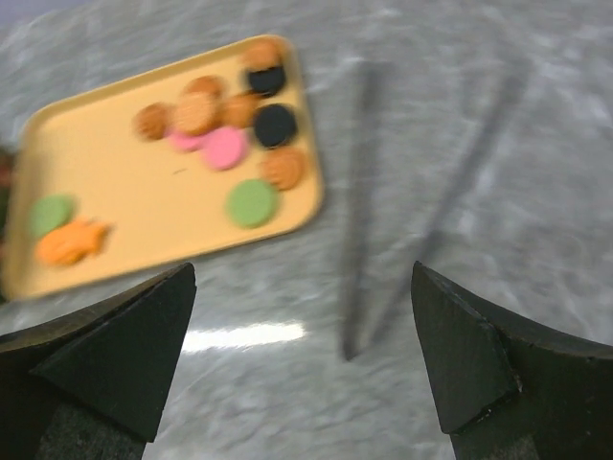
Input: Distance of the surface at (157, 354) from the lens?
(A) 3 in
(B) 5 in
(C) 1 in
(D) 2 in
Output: B
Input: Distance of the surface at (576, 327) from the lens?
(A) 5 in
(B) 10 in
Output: B
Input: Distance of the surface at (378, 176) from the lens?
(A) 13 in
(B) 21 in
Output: A
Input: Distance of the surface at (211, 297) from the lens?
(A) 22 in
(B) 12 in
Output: B
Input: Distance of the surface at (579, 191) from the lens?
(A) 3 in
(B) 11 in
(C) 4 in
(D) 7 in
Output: B
